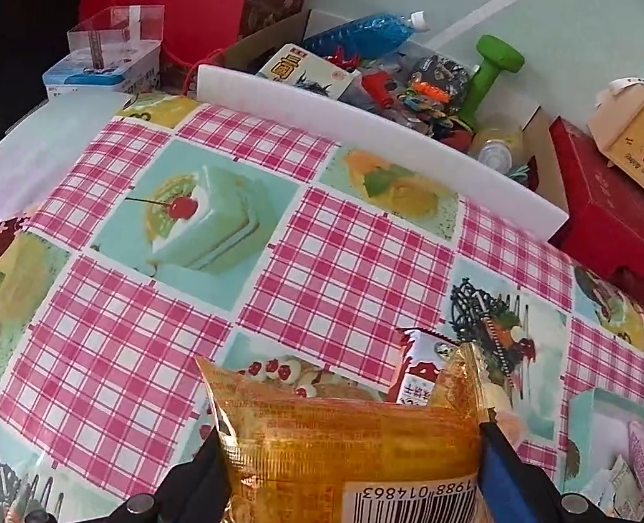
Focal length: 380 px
Operator: Find out if point 275,299 is farther than 300 mm from the camera
A: No
B: Yes
Robot: A
Operator: At what distance from the camera does point 117,220 appear?
A: 124 mm
B: 491 mm
C: 247 mm
Robot: C
Operator: is the camera less than 310 mm away from point 160,32
A: No
B: Yes
Robot: A
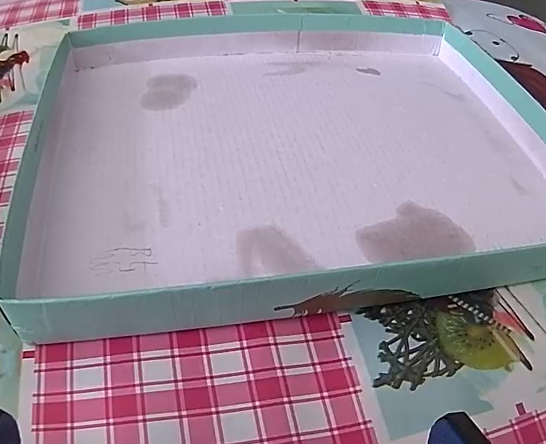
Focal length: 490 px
Operator: Find out if point 213,178 is farther than 500 mm from the camera
A: No
B: Yes
Robot: A
Operator: At what distance from the camera does point 301,417 appear?
A: 538 mm
B: 300 mm
C: 968 mm
D: 167 mm
Robot: D
Operator: is the camera less than 100 mm away from point 325,350
A: No
B: Yes
Robot: A
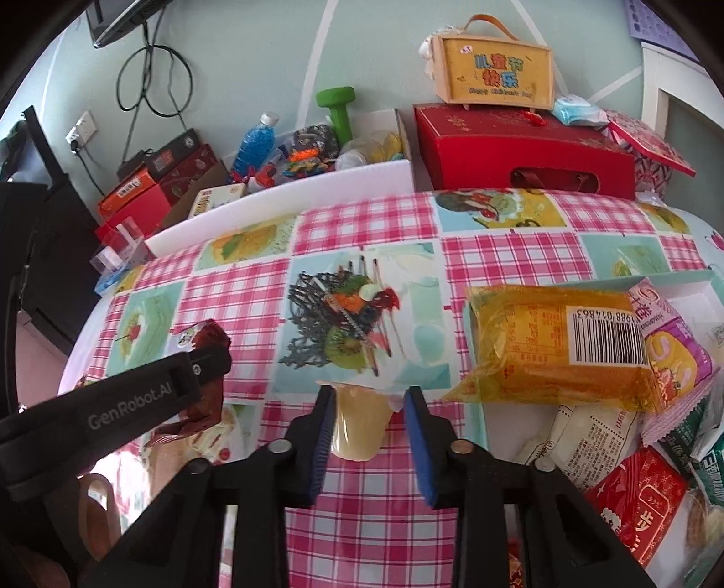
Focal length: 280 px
Operator: Find out if point 289,108 is farther than 900 mm from the camera
A: Yes
B: No
Robot: B
Operator: At what distance from the camera does point 294,206 appear?
A: 301 mm
B: 183 mm
C: 494 mm
Robot: A
Operator: is the camera less than 300 mm away from point 402,275
A: Yes
B: No
Robot: A
